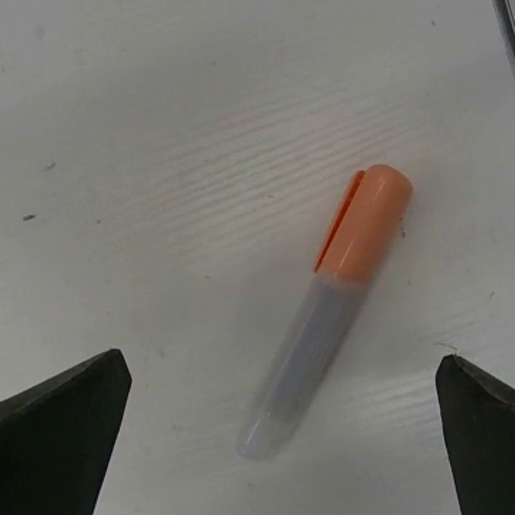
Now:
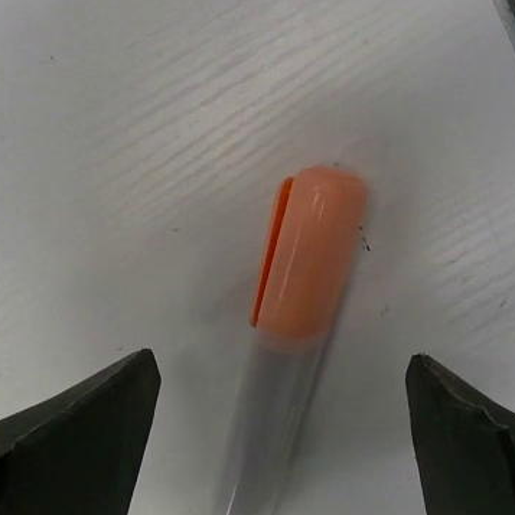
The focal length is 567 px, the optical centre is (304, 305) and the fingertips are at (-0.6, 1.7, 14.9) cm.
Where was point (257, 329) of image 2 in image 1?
[318, 273]
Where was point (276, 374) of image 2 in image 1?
[328, 307]
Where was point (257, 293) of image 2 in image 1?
[323, 245]
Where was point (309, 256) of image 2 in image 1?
[368, 225]
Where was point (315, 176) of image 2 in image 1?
[382, 171]
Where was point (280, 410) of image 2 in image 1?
[323, 336]
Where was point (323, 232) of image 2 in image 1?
[380, 211]
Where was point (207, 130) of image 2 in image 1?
[309, 131]
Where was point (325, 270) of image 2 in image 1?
[376, 237]
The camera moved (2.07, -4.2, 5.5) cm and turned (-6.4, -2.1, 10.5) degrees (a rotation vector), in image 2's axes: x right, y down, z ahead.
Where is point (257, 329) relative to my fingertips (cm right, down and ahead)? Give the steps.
Match in image 1: (318, 273)
Lens distortion: small
With the camera's turn undone = (318, 273) rotated by (6.4, 2.1, -10.5) degrees = (327, 205)
Parallax in y = 205 - 329 = -124 px
Pixels from centre = 205 - 305 = -100 px
Depth = (focal length * move down - pixels from centre * move ahead) / parallax = (567 * (-4.2) - (-100) * 5.5) / (-124) = (-2381.4 - (-550)) / (-124) = -1831.4 / (-124) = 14.8 cm
Right of the camera = (x - centre x) * depth / focal length = (257 - 304) * 14.8 / 567 = -1.2 cm
Down from the camera = (y - centre y) * depth / focal length = (329 - 305) * 14.8 / 567 = 0.6 cm
Offset = (right, down, depth) - fingertips = (-1.2, 0.6, 14.8) - (-0.6, 1.7, 14.9) = (-0.6, -1.1, -0.1) cm
Between the fingers? maybe
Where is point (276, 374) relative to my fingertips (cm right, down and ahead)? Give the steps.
Match in image 1: (328, 307)
Lens distortion: small
With the camera's turn undone = (328, 307) rotated by (6.4, 2.1, -10.5) degrees = (343, 237)
Parallax in y = 237 - 374 = -137 px
Pixels from centre = 237 - 305 = -68 px
Depth = (focal length * move down - pixels from centre * move ahead) / parallax = (567 * (-4.2) - (-68) * 5.5) / (-137) = (-2381.4 - (-374)) / (-137) = -2007.4 / (-137) = 14.7 cm
Right of the camera = (x - centre x) * depth / focal length = (276 - 304) * 14.7 / 567 = -0.7 cm
Down from the camera = (y - centre y) * depth / focal length = (374 - 305) * 14.7 / 567 = 1.8 cm
Offset = (right, down, depth) - fingertips = (-0.7, 1.8, 14.7) - (-0.6, 1.7, 14.9) = (-0.1, 0.1, -0.2) cm
Between the fingers? yes
